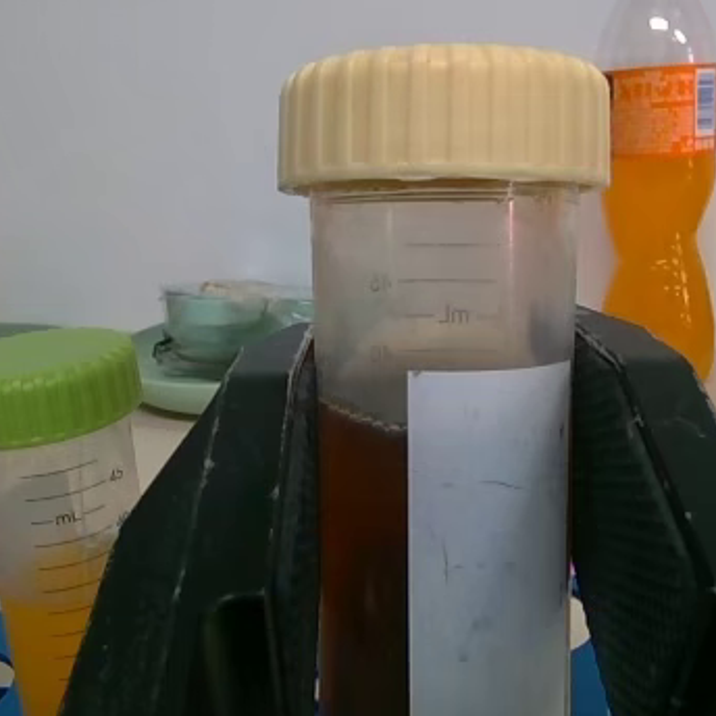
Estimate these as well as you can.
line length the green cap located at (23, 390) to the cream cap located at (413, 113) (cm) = 8.6
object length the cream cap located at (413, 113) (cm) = 3.3
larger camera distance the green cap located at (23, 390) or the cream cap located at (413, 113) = green cap
